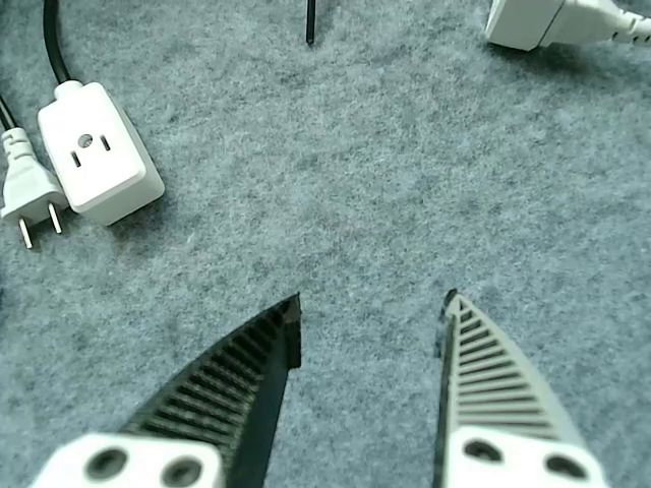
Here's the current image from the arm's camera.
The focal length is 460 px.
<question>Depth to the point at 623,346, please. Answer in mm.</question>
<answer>Roughly 158 mm.</answer>
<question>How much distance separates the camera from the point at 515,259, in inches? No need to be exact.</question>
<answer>The depth is 7 in.</answer>
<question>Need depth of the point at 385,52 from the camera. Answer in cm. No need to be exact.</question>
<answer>Around 19 cm.</answer>
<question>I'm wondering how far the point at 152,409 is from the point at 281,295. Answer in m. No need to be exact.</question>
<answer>Around 0.08 m, point to point.</answer>
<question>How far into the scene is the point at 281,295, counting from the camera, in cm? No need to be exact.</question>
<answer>Depth: 17 cm.</answer>
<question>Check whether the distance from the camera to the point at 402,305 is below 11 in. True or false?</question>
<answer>True.</answer>
